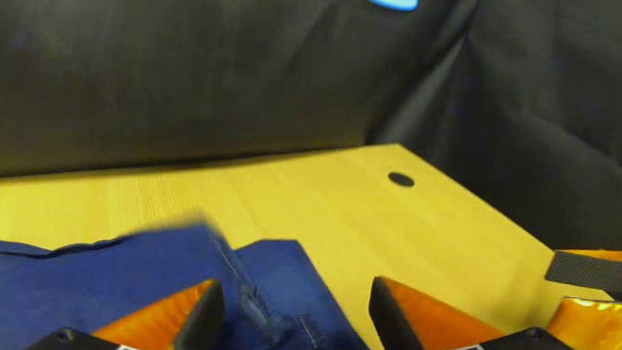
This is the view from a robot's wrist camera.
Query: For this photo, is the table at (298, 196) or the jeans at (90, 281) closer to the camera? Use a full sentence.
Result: Out of the table at (298, 196) and the jeans at (90, 281), closest to the camera is the jeans.
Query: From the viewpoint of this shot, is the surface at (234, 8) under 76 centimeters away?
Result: Yes.
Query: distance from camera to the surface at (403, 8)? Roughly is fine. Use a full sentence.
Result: From the look of it, the surface at (403, 8) is 49 centimeters from the camera.
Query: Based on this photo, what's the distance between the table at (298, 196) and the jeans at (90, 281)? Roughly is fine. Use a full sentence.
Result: The estimated distance from the jeans at (90, 281) to the table at (298, 196) is 31 centimeters.
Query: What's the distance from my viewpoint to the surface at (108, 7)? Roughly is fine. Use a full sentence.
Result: The camera sees the surface at (108, 7) at a depth of 25 centimeters.
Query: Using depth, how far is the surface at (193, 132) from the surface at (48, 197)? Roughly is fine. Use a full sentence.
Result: The surface at (193, 132) and the surface at (48, 197) sit about 26 centimeters from each other.
